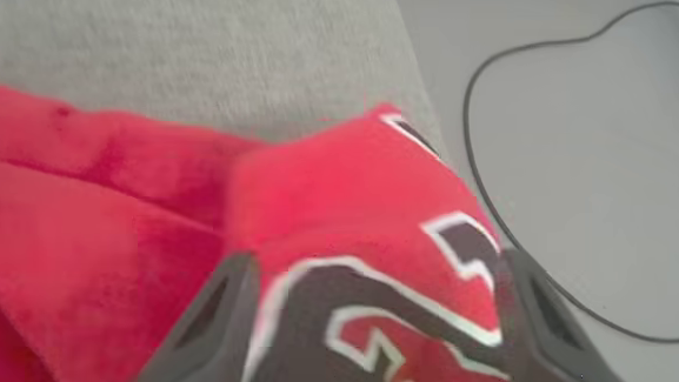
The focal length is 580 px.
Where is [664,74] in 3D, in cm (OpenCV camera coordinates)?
(58.5, -20.8, 101.2)

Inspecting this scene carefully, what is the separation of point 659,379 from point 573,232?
22.5cm

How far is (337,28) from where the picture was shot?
25.6 cm

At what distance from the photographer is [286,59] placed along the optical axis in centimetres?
23.8

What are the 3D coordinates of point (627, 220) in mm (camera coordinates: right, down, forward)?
(435, 45, 861)

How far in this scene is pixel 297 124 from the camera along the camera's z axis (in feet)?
0.737

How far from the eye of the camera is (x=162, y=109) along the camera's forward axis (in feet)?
0.672

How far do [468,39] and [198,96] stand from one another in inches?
29.58

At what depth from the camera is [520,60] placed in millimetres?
907

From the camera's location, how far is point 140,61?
0.209 metres

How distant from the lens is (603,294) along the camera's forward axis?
79.7 cm

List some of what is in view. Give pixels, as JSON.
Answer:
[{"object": "looping black cable", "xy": [588, 312]}]

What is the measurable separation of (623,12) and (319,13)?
982mm

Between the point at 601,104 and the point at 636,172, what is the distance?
0.123 metres

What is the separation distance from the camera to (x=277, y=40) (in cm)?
24.0
